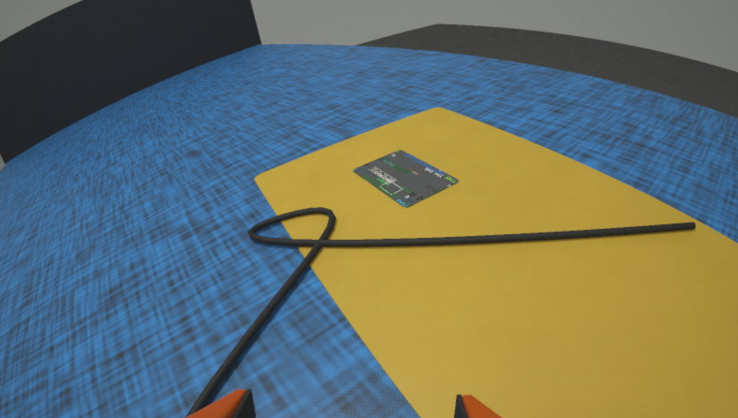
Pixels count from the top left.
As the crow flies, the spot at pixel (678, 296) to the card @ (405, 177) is 22.5cm.
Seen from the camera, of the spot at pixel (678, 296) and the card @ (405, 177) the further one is the card @ (405, 177).
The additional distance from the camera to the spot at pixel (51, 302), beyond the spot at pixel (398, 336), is 7.2cm.
